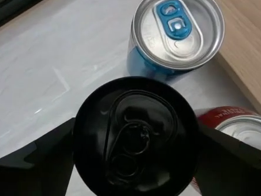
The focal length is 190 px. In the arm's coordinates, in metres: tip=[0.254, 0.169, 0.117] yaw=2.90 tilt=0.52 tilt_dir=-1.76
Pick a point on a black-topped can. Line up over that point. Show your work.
Black-topped can: at (134, 138)
Spot straight below the gripper: (127, 125)
Offset right in the image: about 0.001 m
Offset up in the image: about -0.006 m
Image right, in the arm's axes = (cos(yaw), sin(yaw)) = (cos(2.90), sin(2.90)) = (-0.971, 0.239)
Image up, in the arm's axes = (-sin(yaw), cos(yaw)) = (-0.239, -0.971)
Move = offset right * image right + offset up * image up = 0.001 * (-0.971, 0.239) + (-0.006) * (-0.239, -0.971) = (0.000, 0.006) m
New position = tip + move = (0.254, 0.169) + (0.000, 0.006) = (0.254, 0.175) m
Distance to move = sqrt(0.000^2 + 0.006^2) = 0.006 m
Lined up to begin with (within 0.02 m)? 0.006 < 0.02, so yes
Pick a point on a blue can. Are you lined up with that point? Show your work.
Blue can: at (177, 28)
Spot straight below the gripper: (127, 125)
Offset right in the image: about 0.029 m
Offset up in the image: about 0.054 m
Image right, in the arm's axes = (cos(yaw), sin(yaw)) = (cos(2.90), sin(2.90)) = (-0.971, 0.239)
Image up, in the arm's axes = (-sin(yaw), cos(yaw)) = (-0.239, -0.971)
Move = offset right * image right + offset up * image up = 0.029 * (-0.971, 0.239) + 0.054 * (-0.239, -0.971) = (-0.041, -0.046) m
New position = tip + move = (0.254, 0.169) + (-0.041, -0.046) = (0.213, 0.123) m
Distance to move = sqrt((-0.041)^2 + (-0.046)^2) = 0.062 m
Lined up (within 0.02 m)? 0.062 >= 0.02, so no
